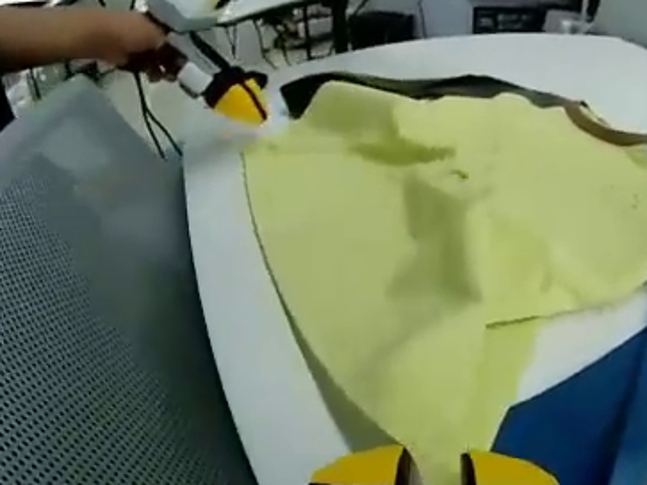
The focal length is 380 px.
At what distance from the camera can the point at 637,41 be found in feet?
4.81

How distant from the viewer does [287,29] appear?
14.213ft

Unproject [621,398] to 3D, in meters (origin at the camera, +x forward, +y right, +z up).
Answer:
(0.124, 0.136, -0.073)

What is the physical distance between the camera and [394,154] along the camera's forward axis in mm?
302

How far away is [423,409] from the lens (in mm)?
145

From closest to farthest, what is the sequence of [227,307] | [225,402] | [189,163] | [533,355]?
[533,355] → [225,402] → [227,307] → [189,163]

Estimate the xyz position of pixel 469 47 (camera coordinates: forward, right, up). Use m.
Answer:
(0.605, 0.249, 0.377)

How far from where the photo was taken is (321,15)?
13.365 feet

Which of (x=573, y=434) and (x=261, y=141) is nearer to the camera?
(x=573, y=434)

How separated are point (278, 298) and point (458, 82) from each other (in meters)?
0.36

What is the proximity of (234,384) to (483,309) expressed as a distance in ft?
0.44

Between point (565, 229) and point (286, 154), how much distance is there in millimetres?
253

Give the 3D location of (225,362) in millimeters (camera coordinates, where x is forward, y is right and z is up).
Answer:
(195, -56, -63)

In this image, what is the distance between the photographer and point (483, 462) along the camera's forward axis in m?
0.08

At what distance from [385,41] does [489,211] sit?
2527 millimetres

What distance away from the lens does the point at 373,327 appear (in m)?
0.19

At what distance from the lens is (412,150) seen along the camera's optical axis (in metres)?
0.29

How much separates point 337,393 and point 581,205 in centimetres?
21.6

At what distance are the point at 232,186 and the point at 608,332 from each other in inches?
12.13

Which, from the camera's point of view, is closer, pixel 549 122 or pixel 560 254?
pixel 560 254

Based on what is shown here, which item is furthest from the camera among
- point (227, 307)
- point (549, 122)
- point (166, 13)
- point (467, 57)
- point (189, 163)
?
point (467, 57)

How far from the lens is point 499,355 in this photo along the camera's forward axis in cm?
16.0

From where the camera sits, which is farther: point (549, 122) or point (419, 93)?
point (419, 93)
